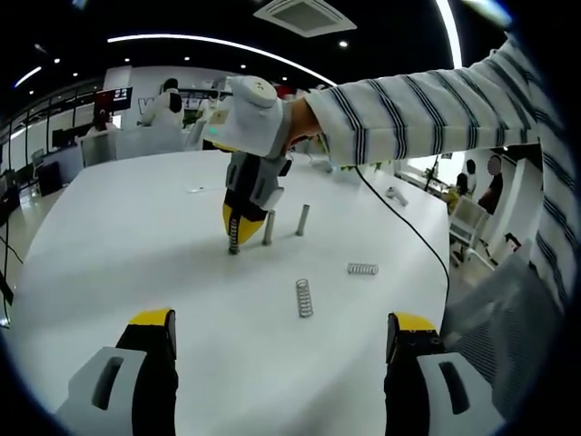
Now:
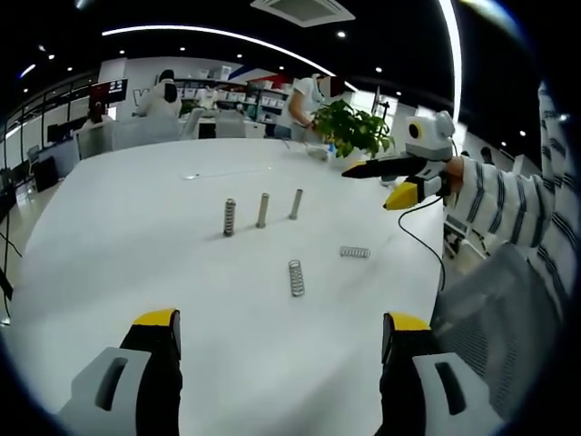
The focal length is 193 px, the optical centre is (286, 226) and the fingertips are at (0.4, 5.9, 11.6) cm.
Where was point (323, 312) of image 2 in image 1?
[331, 332]
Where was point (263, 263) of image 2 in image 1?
[270, 283]
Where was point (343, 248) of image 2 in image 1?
[351, 265]
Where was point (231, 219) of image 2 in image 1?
[236, 236]
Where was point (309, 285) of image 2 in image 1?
[316, 305]
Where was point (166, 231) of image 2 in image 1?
[169, 246]
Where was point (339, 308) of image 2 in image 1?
[345, 325]
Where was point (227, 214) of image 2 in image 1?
[232, 232]
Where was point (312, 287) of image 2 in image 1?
[319, 307]
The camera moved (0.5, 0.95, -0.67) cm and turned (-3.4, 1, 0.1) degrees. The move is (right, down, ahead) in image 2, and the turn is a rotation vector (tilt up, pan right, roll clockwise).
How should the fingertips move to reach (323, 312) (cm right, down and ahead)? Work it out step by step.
Match in image 1: (331, 332)
Lens distortion: too large to triangulate
Depth by eye ≈ 20.2 cm
Right of the camera ≈ 4.3 cm
Down from the camera ≈ 9.8 cm
From the fingertips = (right, down, depth) - fingertips = (4.3, 9.8, 20.2) - (0.4, 5.9, 11.6) = (3.9, 3.9, 8.6) cm
Is that point where the fingertips would close? no
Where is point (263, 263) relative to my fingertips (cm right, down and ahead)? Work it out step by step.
Match in image 1: (270, 283)
Lens distortion: small
With the camera's turn undone = (270, 283) rotated by (3.4, -1, -0.1) degrees = (267, 271)
Parallax in y = 271 - 263 = 8 px, too small to triangulate
Depth by eye ≈ 25.1 cm
Right of the camera = (x - centre x) * depth / focal length = (263 - 286) * 25.1 / 193 = -3.0 cm
Down from the camera = (y - centre y) * depth / focal length = (263 - 226) * 25.1 / 193 = 4.8 cm
From the fingertips = (right, down, depth) - fingertips = (-3.0, 4.8, 25.1) - (0.4, 5.9, 11.6) = (-3.4, -1.1, 13.5) cm
Is that point where the fingertips would close? no
